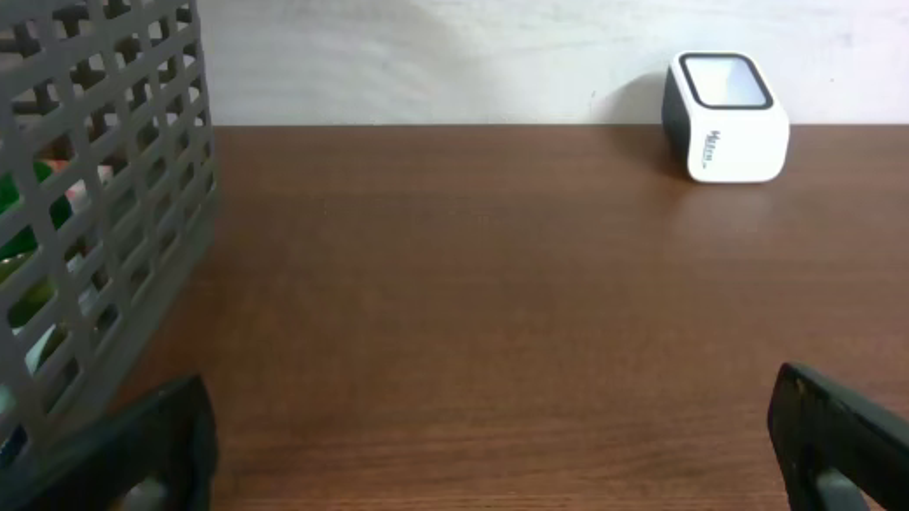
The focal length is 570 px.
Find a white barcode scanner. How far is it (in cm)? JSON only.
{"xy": [724, 115], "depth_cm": 50.1}
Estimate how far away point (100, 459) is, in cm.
6.8
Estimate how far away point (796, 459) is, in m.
0.087
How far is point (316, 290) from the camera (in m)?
0.380
